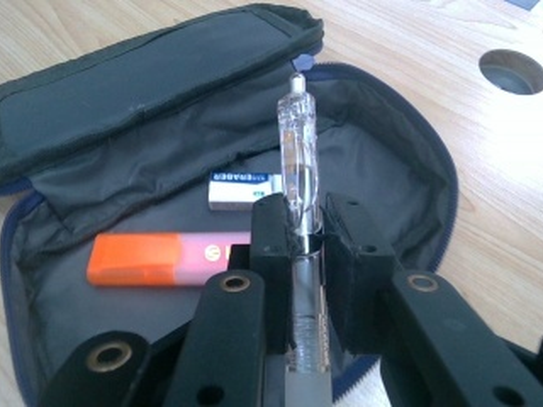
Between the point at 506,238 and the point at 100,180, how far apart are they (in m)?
0.221

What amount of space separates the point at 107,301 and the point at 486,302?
7.25 inches

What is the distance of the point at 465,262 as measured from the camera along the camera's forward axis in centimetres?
19.4

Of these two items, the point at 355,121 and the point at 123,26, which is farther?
the point at 123,26

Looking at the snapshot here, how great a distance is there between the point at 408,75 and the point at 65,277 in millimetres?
252

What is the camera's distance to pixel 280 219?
0.291 ft

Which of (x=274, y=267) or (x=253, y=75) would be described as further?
(x=253, y=75)

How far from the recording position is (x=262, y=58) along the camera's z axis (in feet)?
0.685

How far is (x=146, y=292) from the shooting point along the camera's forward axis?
0.173m

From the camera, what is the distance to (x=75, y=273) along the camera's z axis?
175mm

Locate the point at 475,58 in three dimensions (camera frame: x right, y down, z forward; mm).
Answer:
(155, -110, 277)

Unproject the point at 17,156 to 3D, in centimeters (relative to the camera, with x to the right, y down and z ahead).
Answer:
(-12.1, -2.2, 17.5)

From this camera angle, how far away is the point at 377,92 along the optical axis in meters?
0.207

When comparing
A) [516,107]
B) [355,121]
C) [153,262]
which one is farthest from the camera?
[516,107]

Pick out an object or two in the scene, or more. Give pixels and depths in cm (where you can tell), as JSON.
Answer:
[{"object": "dark grey pencil case", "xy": [168, 109], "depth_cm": 19.6}, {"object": "clear pen", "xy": [297, 144]}, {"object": "white eraser", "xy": [245, 187], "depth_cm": 19.3}, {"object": "orange highlighter", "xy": [160, 258], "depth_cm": 16.7}]

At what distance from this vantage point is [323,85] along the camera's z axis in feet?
0.719

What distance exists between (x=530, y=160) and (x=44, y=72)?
12.44 inches

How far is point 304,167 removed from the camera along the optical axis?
10.1 cm
